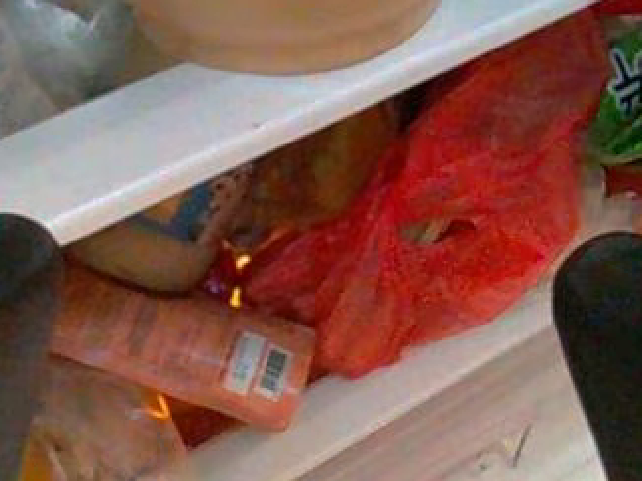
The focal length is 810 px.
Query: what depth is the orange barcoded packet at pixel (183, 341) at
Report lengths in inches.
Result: It's about 13.8in away.
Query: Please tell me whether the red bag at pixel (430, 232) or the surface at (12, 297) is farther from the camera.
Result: Farther: the red bag at pixel (430, 232)
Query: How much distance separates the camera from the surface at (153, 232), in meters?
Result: Somewhere near 0.354m.
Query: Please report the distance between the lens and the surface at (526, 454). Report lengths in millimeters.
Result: The depth is 697mm.
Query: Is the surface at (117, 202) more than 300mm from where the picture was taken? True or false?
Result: False
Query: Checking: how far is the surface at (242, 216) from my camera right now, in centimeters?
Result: I'd say 38.4cm.
